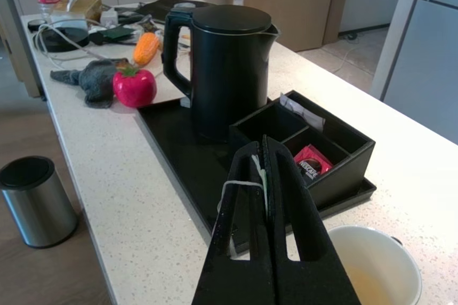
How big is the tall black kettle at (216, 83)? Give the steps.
True span ≈ 21.1 cm
Endpoints: (211, 138), (224, 5)
Apparent span = √((224 - 211)² + (138 - 5)²) = 134 px
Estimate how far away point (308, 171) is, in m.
0.457
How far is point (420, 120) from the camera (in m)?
1.676
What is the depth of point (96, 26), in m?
0.968
